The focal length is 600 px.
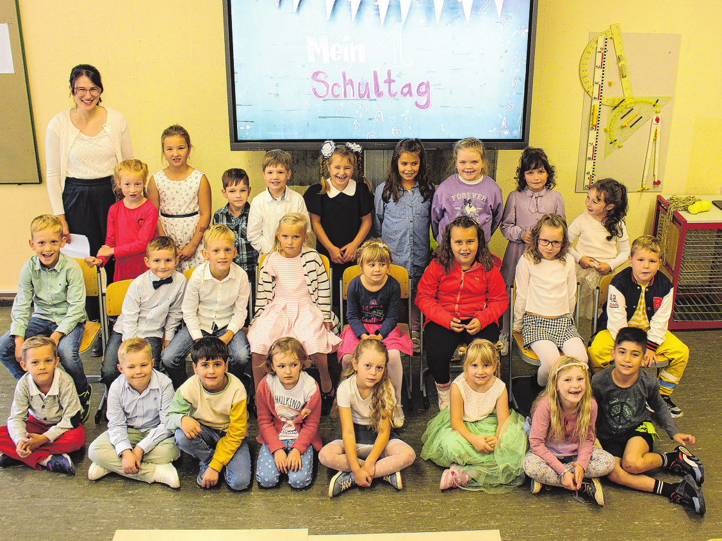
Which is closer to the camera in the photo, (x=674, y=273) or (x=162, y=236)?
(x=162, y=236)

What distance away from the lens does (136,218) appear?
3.42m

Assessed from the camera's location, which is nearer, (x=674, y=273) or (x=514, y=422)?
(x=514, y=422)

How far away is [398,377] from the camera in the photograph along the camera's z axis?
3.01m

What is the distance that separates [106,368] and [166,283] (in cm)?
51

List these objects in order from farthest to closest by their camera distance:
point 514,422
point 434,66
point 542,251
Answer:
1. point 434,66
2. point 542,251
3. point 514,422

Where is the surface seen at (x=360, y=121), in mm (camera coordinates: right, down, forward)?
(-5, -971, 3912)

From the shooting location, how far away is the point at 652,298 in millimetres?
3112

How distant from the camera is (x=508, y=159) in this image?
4.27 metres

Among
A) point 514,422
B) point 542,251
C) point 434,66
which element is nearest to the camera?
point 514,422

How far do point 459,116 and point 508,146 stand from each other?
38cm

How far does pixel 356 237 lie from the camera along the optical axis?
12.0 feet

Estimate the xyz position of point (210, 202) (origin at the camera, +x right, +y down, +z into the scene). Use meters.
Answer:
(-0.90, -0.41, 3.60)

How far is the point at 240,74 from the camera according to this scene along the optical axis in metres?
3.81

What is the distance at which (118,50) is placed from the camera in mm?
4062

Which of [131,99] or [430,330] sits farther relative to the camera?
[131,99]

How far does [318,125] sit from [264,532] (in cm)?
275

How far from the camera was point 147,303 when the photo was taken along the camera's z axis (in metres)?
3.11

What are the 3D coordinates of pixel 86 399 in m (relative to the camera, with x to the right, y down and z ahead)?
(-1.37, 0.65, 3.00)

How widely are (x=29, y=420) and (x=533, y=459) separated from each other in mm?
2265

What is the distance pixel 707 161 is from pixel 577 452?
9.14ft

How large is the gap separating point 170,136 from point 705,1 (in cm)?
360

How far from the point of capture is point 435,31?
3.76 m
